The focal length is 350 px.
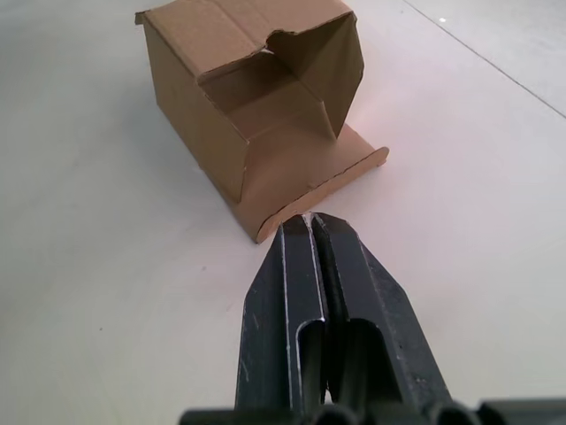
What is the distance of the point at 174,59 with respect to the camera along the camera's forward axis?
0.620ft

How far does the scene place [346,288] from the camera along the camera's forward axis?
0.062m

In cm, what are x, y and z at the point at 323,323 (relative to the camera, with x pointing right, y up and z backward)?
(0.7, -1.9, -5.9)

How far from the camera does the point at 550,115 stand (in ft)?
0.957

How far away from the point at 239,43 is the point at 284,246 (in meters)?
0.153

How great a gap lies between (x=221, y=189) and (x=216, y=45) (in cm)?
8.3

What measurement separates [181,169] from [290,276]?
0.176 meters

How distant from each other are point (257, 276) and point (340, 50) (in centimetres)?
19.0

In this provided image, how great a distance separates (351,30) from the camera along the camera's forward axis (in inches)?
8.08

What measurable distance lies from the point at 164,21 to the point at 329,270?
0.193m

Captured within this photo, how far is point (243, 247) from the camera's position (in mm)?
200

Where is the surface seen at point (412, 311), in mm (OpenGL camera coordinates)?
(24, -19, -63)

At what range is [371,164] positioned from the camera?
236 millimetres

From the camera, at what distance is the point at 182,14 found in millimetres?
200

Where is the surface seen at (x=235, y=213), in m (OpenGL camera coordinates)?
(-0.029, -0.002, -0.209)

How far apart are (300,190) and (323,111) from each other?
0.069m

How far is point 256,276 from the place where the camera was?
0.073m

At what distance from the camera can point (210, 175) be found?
0.219 metres
